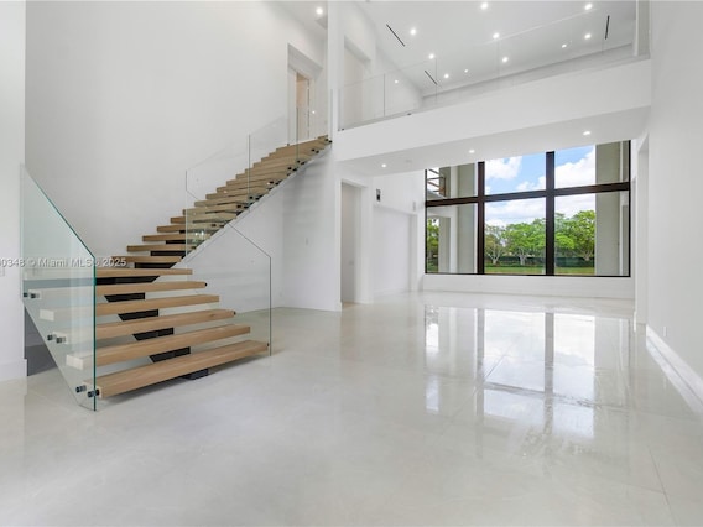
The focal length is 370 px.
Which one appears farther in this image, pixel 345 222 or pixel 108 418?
pixel 345 222

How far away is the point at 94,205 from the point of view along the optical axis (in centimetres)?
577

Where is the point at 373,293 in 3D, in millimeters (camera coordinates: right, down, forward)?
(587, 809, 9821)

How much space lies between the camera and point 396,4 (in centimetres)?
898

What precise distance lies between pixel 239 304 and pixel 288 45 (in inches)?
292

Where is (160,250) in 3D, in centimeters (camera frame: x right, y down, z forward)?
(-295, -20, 582)

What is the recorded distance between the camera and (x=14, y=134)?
388cm

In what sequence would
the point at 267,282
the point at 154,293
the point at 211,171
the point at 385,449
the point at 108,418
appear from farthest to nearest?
1. the point at 211,171
2. the point at 267,282
3. the point at 154,293
4. the point at 108,418
5. the point at 385,449

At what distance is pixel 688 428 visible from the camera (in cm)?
244

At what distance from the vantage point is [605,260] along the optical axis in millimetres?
10554

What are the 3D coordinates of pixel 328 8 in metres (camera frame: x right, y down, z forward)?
(-0.53, -5.97, 8.65)

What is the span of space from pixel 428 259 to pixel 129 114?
31.9 ft

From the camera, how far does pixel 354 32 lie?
910 cm

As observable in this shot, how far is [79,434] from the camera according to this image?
252 centimetres

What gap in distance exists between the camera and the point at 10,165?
12.6ft

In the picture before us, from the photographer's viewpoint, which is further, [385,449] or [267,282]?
[267,282]

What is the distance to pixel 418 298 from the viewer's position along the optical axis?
10276mm

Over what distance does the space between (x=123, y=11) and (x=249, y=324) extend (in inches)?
221

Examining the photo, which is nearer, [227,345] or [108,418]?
[108,418]

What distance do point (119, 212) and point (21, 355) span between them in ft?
9.22

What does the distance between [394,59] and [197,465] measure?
12075 millimetres

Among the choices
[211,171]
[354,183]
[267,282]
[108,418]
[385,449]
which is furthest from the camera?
[354,183]

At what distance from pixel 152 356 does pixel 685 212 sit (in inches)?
216
